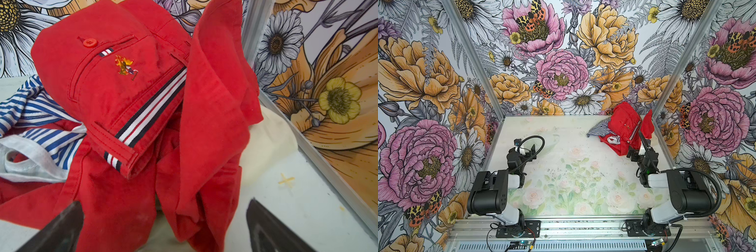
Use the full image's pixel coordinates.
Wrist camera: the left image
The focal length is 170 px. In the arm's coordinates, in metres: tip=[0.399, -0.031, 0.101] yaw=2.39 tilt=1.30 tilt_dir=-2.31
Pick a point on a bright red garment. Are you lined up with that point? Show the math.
Bright red garment: at (111, 91)
Going straight down, the gripper lands at: (165, 246)
Error right in the picture ≈ -0.050 m
Error up in the picture ≈ 0.097 m
Picture right, in the arm's axes = (cos(yaw), sin(yaw)) = (cos(2.39), sin(2.39)) = (-0.731, 0.683)
Picture up, in the arm's axes = (-sin(yaw), cos(yaw)) = (-0.683, -0.731)
Move = error right × picture right + error up × picture up = -0.050 × (-0.731, 0.683) + 0.097 × (-0.683, -0.731) = (-0.030, -0.105) m
Goal = tip + move = (0.399, -0.031) + (-0.030, -0.105) = (0.369, -0.136) m
Length of the move = √((-0.030)² + (-0.105)²) = 0.109 m
Lined up (within 0.02 m)? 0.109 ≥ 0.02, so no
